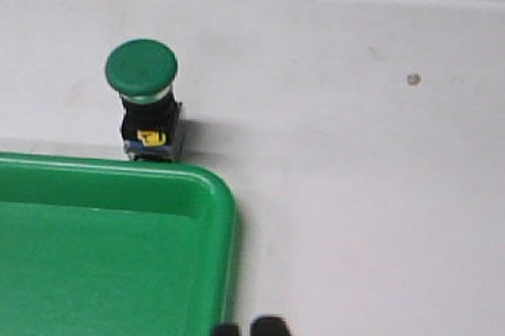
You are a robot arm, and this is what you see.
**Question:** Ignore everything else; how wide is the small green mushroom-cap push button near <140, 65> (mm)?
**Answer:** The small green mushroom-cap push button near <140, 65>: about 37 mm.

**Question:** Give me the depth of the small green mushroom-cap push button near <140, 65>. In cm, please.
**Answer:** It's roughly 37.8 cm from the lens.

